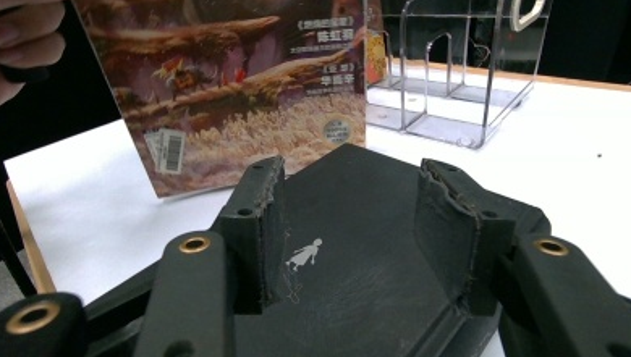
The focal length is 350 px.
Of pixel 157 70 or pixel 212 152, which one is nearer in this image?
pixel 157 70

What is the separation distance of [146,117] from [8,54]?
0.084 metres

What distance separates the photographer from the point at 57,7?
218 mm

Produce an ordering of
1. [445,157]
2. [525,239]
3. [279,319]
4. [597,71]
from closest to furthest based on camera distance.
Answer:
1. [525,239]
2. [279,319]
3. [445,157]
4. [597,71]

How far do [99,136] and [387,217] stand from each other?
1.436 ft

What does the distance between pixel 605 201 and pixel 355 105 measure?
0.627ft

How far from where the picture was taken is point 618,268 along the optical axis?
0.192 m

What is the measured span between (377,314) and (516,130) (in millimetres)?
272

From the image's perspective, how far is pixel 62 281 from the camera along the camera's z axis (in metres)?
0.250

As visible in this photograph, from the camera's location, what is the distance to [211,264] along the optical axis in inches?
2.57

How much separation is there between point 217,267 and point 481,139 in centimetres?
29.6

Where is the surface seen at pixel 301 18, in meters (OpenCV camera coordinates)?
(-0.010, -0.116, 0.252)

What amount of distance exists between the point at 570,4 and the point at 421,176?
6.078 ft

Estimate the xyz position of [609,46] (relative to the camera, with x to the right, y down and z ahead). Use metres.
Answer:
(1.106, -0.500, 1.286)

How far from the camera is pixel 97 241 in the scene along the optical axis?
0.283 meters

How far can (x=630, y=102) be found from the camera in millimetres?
346

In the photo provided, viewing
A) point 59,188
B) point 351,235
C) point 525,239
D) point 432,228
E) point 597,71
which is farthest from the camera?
point 597,71

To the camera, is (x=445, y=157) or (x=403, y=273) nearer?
(x=403, y=273)

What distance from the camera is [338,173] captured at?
24.4cm

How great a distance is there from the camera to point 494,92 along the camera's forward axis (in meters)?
0.290

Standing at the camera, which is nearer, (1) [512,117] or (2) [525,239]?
(2) [525,239]

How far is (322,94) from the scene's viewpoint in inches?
11.07

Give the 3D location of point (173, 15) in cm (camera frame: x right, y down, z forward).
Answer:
(-9.6, -11.1, 23.9)
